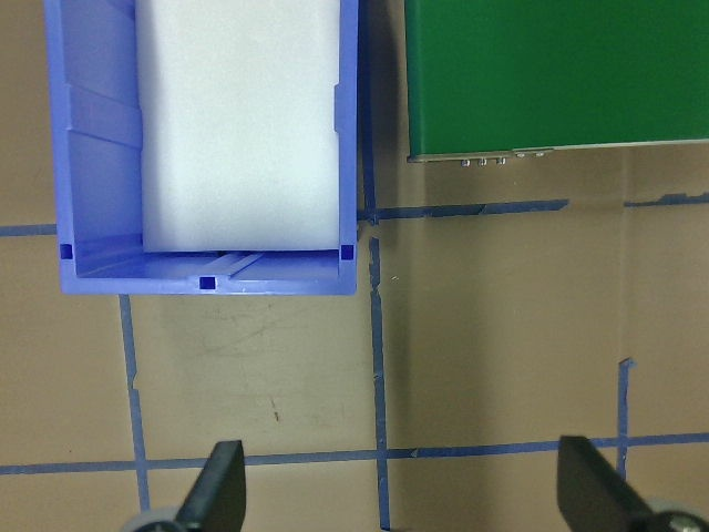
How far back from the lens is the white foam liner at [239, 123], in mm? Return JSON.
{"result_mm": 443}
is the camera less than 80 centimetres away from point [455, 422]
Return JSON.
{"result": true}
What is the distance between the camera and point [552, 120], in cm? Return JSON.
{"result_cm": 40.1}
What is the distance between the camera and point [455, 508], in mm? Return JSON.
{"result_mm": 522}
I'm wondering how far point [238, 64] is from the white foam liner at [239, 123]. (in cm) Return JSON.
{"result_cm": 4.9}
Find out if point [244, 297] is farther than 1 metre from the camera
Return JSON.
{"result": false}
